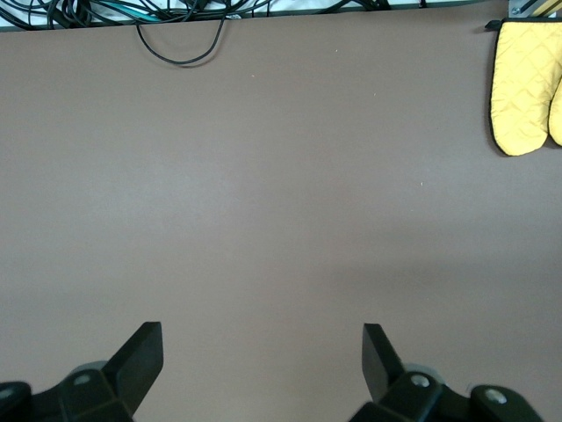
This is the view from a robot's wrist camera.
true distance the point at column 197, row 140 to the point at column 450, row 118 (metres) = 0.456
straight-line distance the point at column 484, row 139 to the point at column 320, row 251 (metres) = 0.354
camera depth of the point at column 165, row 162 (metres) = 0.615
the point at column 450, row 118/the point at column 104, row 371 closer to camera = point at column 104, row 371
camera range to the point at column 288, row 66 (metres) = 0.607
